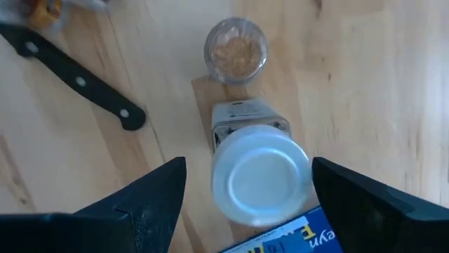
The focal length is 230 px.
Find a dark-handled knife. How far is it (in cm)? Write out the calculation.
Location: (31, 46)
Opposite edges: (65, 82), (78, 64)
Size in pixels = √((78 − 65)² + (82 − 64)²) = 22 px
True size ≈ 1.7 cm
Distance = focal length × true size ÷ size in pixels = 230 × 1.7 ÷ 22 = 17.8 cm
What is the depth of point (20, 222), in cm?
3.4
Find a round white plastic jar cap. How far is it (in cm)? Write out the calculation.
Location: (261, 172)
Opposite edges: (261, 125), (261, 225)
Size in pixels = 225 − 125 = 100 px
True size ≈ 4.5 cm
Distance = focal length × true size ÷ size in pixels = 230 × 4.5 ÷ 100 = 10.3 cm
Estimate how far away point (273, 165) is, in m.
0.096
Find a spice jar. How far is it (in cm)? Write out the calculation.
Location: (236, 41)
Opposite edges: (235, 17), (235, 83)
Size in pixels = 83 − 17 = 66 px
True size ≈ 3.8 cm
Distance = focal length × true size ÷ size in pixels = 230 × 3.8 ÷ 66 = 13.2 cm
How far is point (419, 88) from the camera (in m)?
0.202
